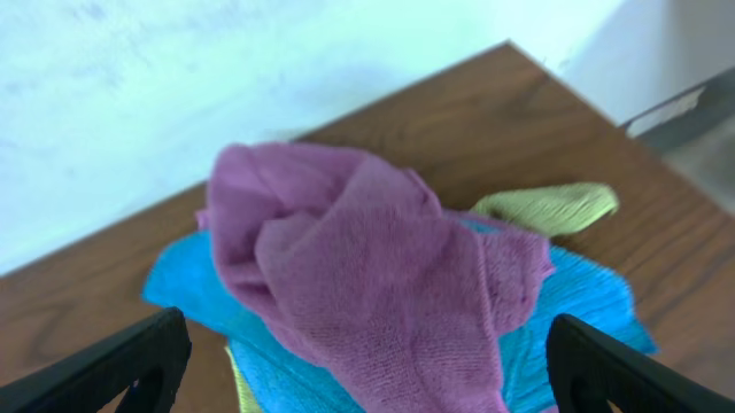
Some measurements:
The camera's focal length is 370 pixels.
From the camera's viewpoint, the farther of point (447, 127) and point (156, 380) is point (447, 127).
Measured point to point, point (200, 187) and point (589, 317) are 0.351m apart.
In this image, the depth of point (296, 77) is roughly 0.361m.
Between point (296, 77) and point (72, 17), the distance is 0.173m.
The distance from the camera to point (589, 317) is 0.231m.
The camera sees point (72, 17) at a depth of 0.253m.
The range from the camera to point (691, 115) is 1.010m.
